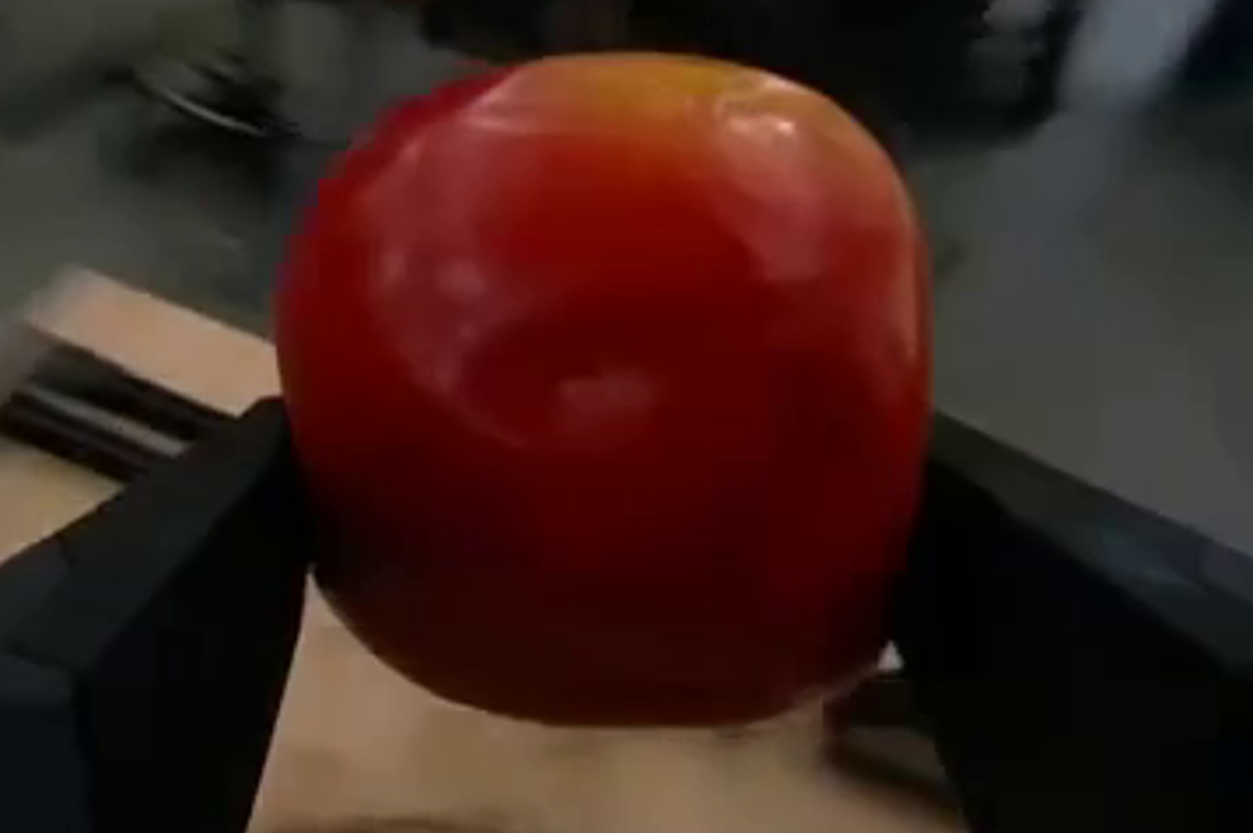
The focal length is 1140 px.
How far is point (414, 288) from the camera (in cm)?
8.1
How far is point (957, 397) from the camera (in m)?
2.686
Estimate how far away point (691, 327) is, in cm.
7.7
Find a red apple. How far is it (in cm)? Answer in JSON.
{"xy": [600, 379], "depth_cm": 7.8}
